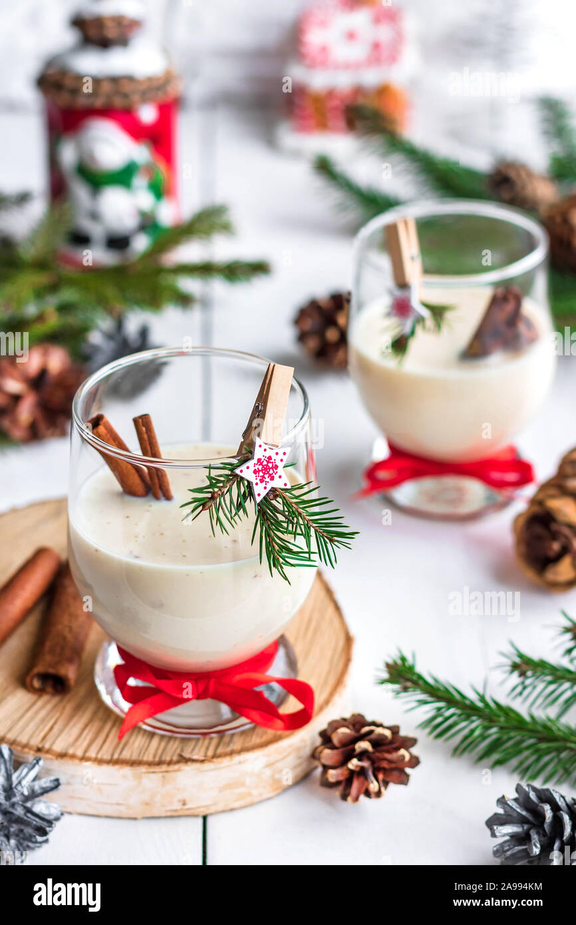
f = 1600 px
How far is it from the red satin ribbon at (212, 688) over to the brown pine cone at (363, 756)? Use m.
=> roughly 0.056 meters
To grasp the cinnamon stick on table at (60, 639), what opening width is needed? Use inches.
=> roughly 0.7 inches
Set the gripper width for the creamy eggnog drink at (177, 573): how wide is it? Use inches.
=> roughly 3.1 inches
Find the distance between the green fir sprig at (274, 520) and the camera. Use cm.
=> roughly 48.9 centimeters
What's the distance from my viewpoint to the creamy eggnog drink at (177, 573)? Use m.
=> roughly 0.505 meters
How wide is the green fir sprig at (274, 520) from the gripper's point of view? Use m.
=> roughly 0.031 meters
